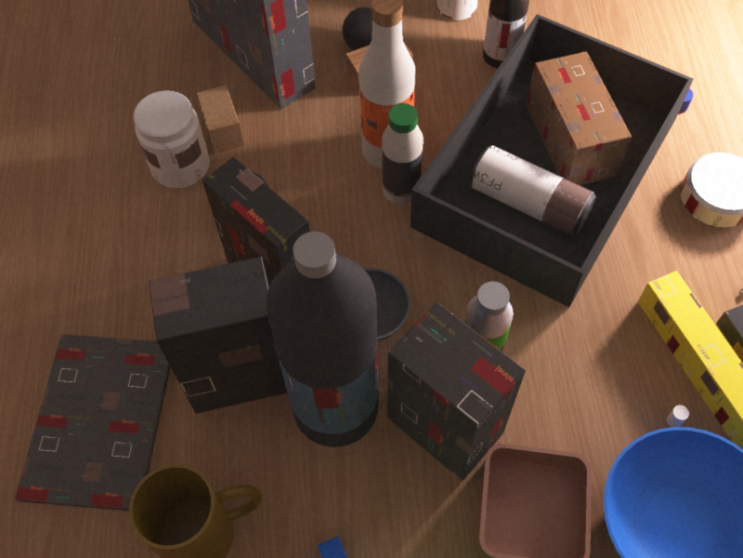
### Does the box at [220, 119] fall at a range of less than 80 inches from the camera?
yep

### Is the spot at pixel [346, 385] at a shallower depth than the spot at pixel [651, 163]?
yep

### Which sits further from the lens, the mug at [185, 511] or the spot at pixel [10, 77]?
spot at pixel [10, 77]

